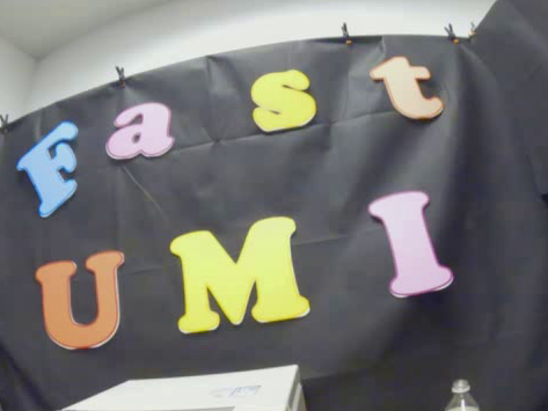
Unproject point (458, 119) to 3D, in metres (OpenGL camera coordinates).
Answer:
(0.480, 0.287, -0.892)

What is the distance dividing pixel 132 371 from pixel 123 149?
71.8 cm

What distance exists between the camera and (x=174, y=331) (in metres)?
0.86

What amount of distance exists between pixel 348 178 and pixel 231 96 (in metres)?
0.43

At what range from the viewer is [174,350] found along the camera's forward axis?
85.0cm

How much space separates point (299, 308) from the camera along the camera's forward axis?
2.682ft

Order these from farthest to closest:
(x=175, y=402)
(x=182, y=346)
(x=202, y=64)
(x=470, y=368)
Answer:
1. (x=202, y=64)
2. (x=182, y=346)
3. (x=470, y=368)
4. (x=175, y=402)

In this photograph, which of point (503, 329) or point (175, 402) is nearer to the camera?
point (175, 402)

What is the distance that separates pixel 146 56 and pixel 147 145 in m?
0.56

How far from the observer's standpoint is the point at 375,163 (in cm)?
89.5

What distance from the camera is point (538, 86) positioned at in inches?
29.44

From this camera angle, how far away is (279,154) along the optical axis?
3.113 feet

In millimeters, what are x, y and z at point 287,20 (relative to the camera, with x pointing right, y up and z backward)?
(52, 870, -1338)

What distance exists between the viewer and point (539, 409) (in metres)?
0.62

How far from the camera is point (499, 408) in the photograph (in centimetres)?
64.1

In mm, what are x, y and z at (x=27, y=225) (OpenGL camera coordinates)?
(-786, -21, -1008)

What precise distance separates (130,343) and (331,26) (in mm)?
1426

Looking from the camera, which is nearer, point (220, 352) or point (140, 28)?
point (220, 352)

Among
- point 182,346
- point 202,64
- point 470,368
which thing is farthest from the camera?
point 202,64

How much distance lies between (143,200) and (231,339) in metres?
0.49

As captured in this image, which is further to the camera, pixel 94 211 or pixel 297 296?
pixel 94 211

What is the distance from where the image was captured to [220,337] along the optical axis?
84.0cm

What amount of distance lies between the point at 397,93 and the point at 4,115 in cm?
156.4
